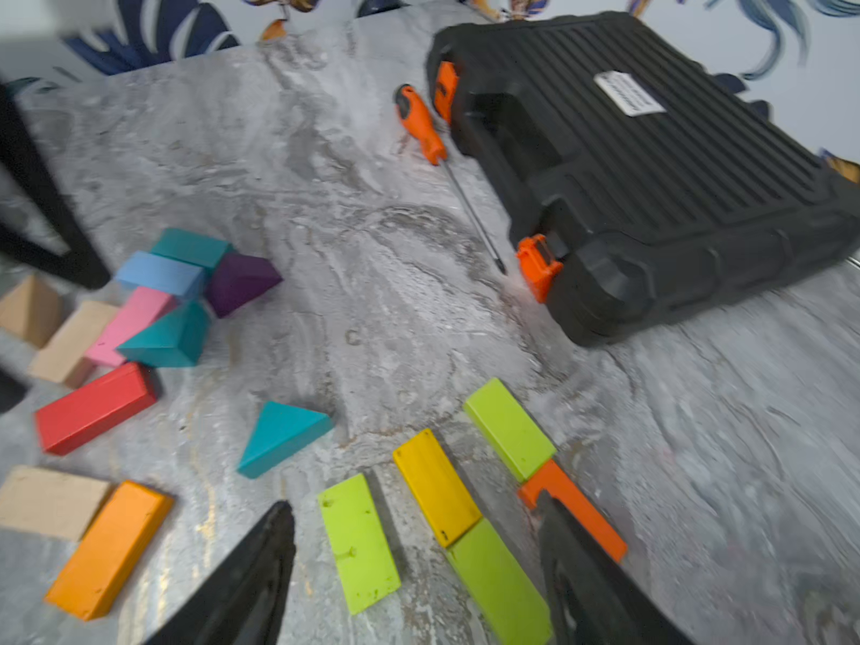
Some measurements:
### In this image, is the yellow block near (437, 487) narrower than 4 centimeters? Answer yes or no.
yes

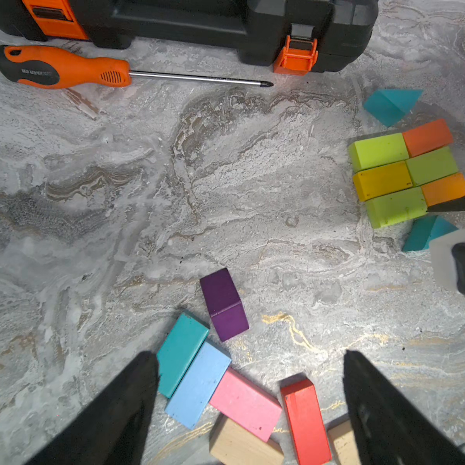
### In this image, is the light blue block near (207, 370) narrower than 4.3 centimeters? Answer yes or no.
yes

